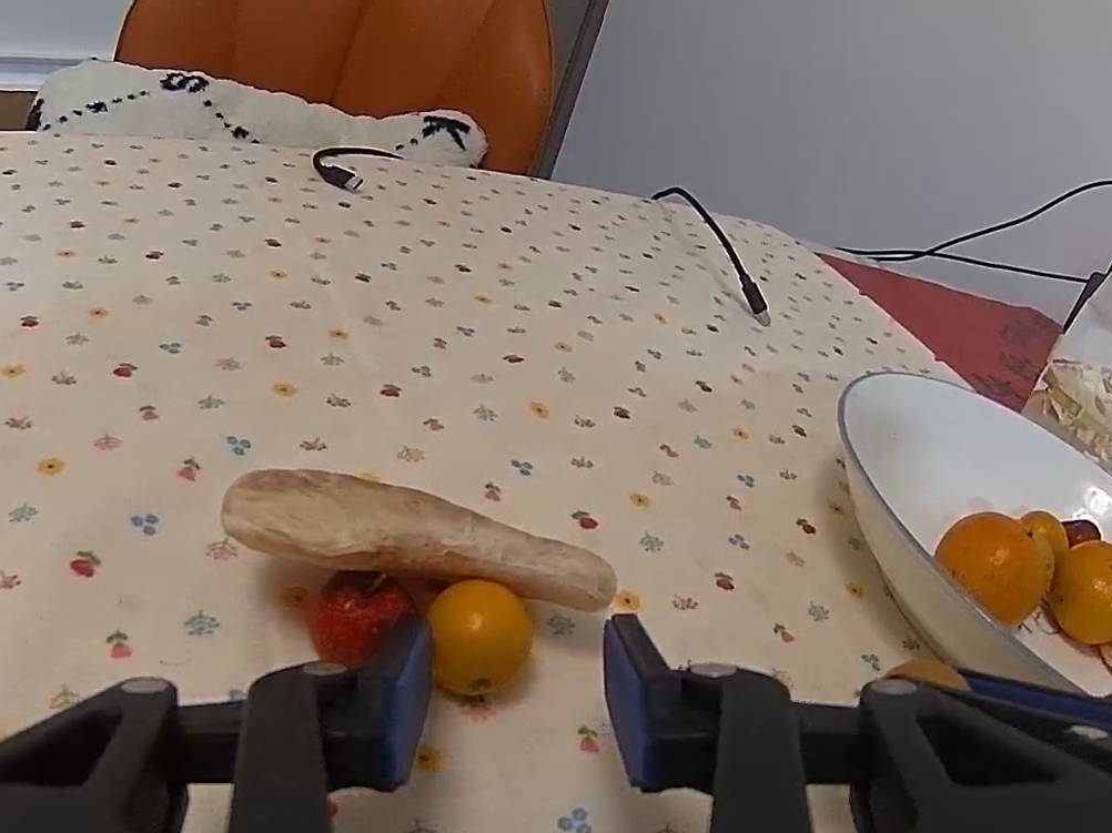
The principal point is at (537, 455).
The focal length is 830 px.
What are the coordinates, in m, of the pale peel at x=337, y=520 in a camera-centered frame with axes x right, y down, z forward? (-0.038, 0.017, 0.167)
